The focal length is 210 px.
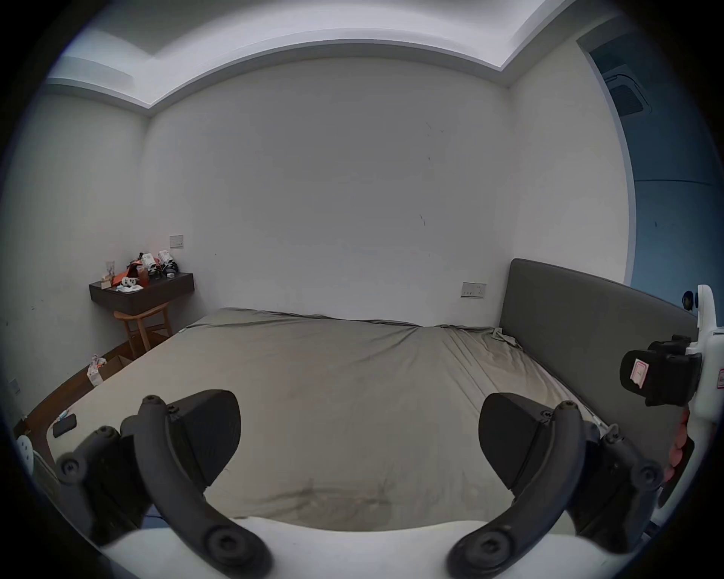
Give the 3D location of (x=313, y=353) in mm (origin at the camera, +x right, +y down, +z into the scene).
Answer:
(-220, 287, 934)

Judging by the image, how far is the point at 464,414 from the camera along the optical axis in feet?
1.92

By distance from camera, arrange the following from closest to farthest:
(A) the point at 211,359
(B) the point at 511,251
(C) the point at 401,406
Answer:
(C) the point at 401,406, (A) the point at 211,359, (B) the point at 511,251

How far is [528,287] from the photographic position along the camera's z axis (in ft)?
3.30

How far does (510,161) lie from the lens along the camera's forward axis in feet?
3.45

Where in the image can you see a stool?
[145,325]

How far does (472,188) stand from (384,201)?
0.57m

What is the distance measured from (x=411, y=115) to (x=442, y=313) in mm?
1295

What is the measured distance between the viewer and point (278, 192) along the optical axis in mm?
1162

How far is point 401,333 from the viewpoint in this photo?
1207mm

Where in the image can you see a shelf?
[142,291]

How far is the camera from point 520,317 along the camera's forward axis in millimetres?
1068

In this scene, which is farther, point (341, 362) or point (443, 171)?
point (443, 171)

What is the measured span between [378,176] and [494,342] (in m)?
1.20

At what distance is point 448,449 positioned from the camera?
17.90 inches

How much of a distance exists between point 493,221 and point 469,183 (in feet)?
0.94

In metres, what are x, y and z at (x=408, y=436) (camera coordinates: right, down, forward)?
(0.131, 0.420, 0.514)

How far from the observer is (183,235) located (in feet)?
4.03

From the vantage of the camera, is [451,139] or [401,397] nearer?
[401,397]
